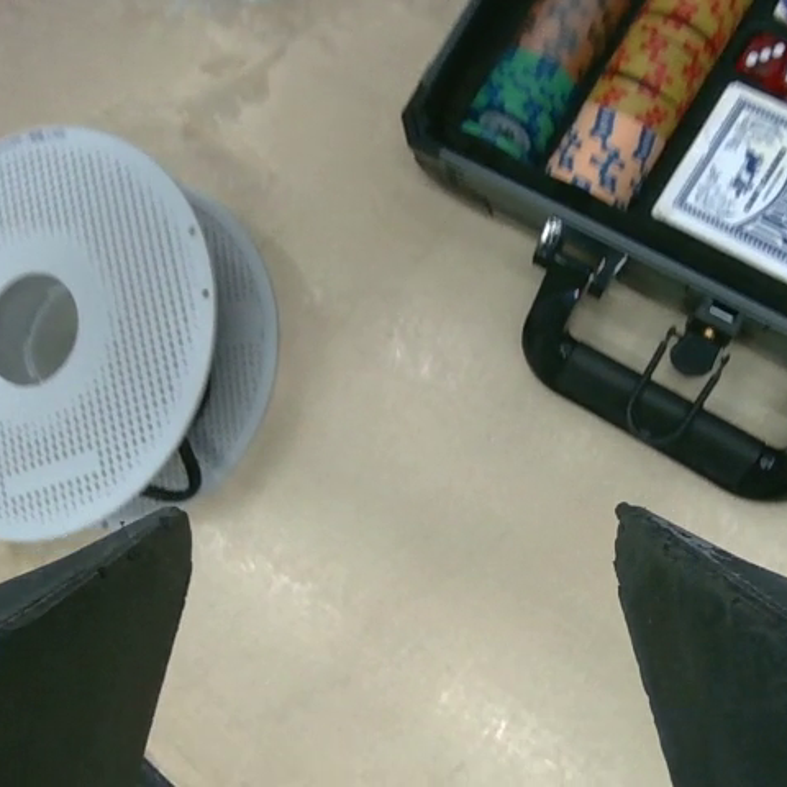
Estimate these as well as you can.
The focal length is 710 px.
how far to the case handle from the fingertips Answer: About 20 cm.
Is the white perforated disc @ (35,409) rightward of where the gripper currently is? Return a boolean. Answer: False
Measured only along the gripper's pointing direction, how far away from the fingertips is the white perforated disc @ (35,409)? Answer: Approx. 14 cm.
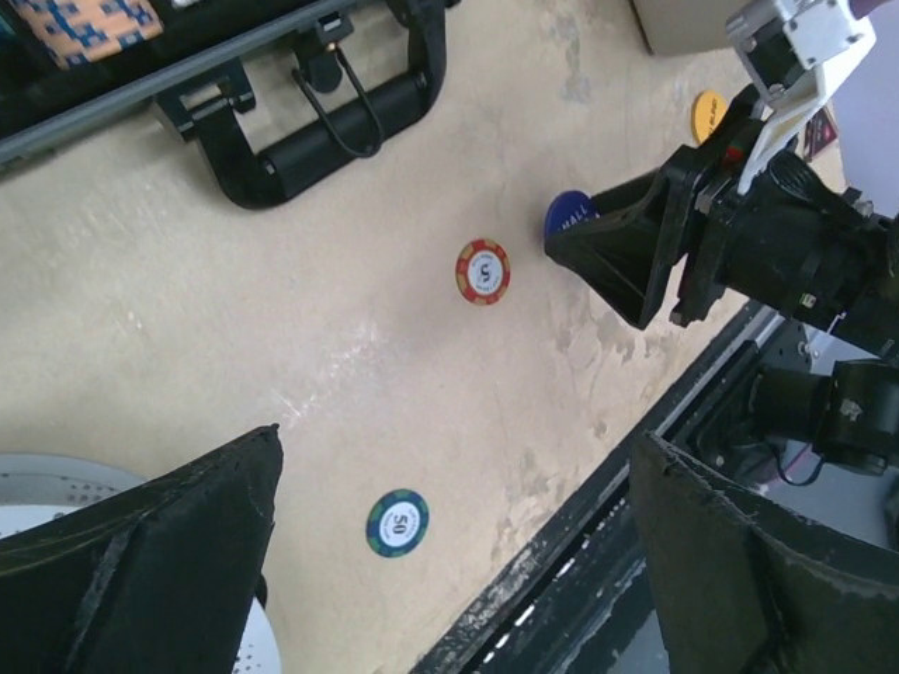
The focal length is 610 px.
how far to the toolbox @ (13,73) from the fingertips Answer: About 20 cm.
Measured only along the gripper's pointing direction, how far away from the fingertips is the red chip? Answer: Approx. 20 cm.
